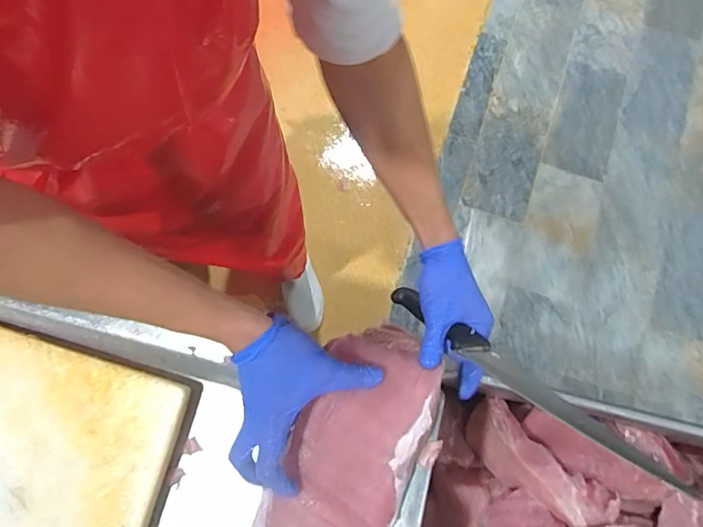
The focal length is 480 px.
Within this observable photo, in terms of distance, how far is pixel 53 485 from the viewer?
491mm

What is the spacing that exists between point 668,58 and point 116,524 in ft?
6.28

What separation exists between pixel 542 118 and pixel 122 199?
4.560 ft

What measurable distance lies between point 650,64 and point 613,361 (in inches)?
38.91

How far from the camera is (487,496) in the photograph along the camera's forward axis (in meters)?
0.86

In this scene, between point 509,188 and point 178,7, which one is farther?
point 509,188

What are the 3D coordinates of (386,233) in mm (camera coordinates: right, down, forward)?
(107, -94, 1457)

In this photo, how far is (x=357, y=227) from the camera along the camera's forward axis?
1473 mm

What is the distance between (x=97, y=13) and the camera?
0.740 feet

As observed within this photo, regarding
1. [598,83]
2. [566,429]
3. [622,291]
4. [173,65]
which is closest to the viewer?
[173,65]

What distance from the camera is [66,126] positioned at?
31.8cm

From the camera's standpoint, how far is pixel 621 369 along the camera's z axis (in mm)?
1357

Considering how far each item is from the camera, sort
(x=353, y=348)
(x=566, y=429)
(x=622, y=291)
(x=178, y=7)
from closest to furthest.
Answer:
1. (x=178, y=7)
2. (x=353, y=348)
3. (x=566, y=429)
4. (x=622, y=291)

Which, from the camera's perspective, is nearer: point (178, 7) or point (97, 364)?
point (178, 7)

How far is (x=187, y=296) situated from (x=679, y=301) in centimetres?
152.7

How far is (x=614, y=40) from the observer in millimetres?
1581

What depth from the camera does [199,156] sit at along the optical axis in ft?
1.64

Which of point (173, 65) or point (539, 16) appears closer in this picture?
point (173, 65)

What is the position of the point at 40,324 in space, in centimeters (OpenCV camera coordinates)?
(-33.9, 6.5, 52.9)

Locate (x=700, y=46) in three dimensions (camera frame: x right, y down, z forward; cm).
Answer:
(123.2, -76.7, 163.5)

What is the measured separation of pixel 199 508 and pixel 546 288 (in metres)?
1.19

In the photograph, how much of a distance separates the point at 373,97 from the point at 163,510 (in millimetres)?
469

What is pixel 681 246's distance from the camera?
4.751ft
